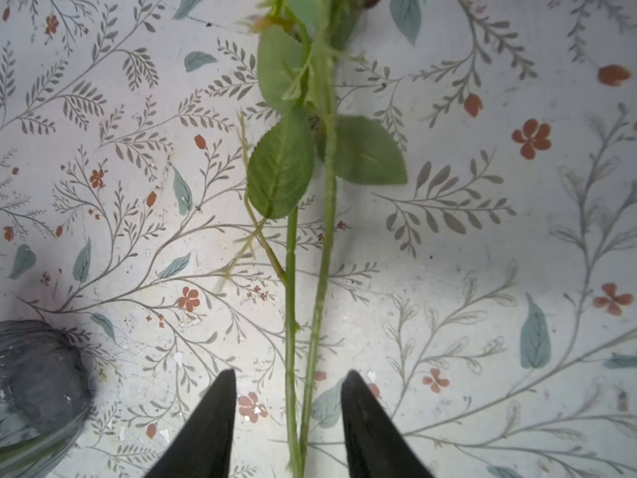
(1) How far is the loose flowers at (291,249) from where the picture was taken?
Solution: In camera coordinates, the loose flowers at (291,249) has a depth of 6.2 in.
(2) what is distance of point (104,96) to the camera
Solution: Point (104,96) has a depth from the camera of 6.7 in.
(3) Which is further into the scene, point (16,393) or point (130,30)?
Solution: Between point (16,393) and point (130,30), the object deeper in the scene is point (130,30).
(4) How far does point (240,418) lie from the point of view of this shot?
Solution: Along the camera's viewing axis, point (240,418) is 6.7 in out.
(5) From this vantage point, how far off is point (217,251)?
Solution: Looking through the camera, point (217,251) is about 6.5 in away.
